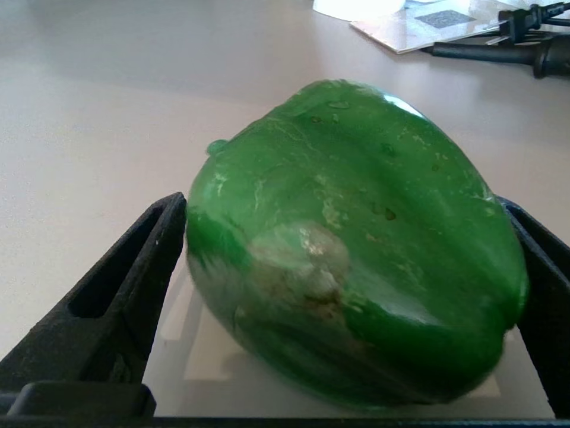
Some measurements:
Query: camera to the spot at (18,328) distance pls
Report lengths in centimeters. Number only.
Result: 16
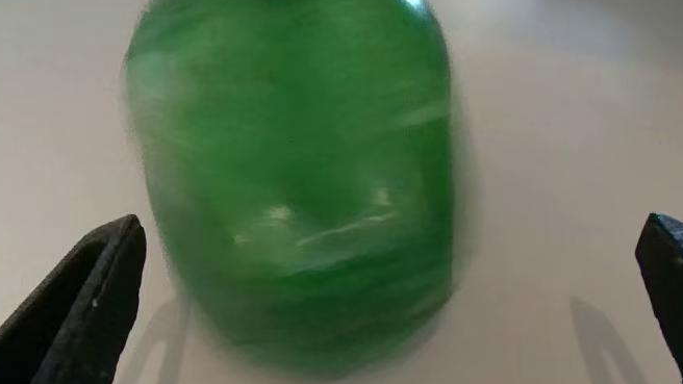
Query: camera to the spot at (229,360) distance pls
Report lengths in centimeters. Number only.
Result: 19
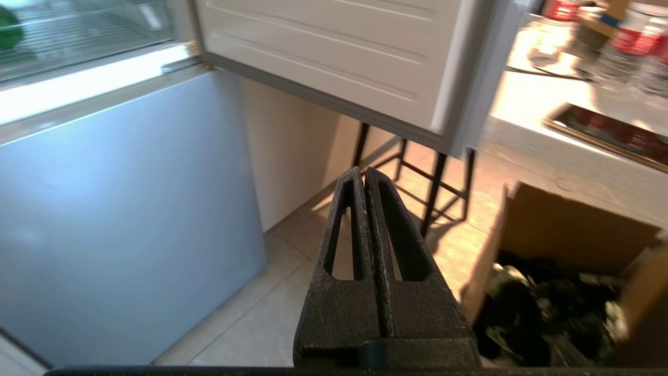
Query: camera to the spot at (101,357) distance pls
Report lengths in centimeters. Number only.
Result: 84
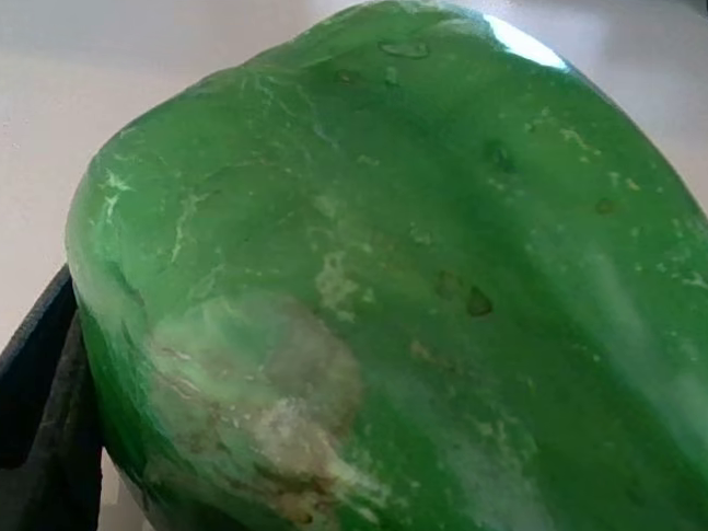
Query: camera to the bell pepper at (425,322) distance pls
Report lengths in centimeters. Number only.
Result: 6
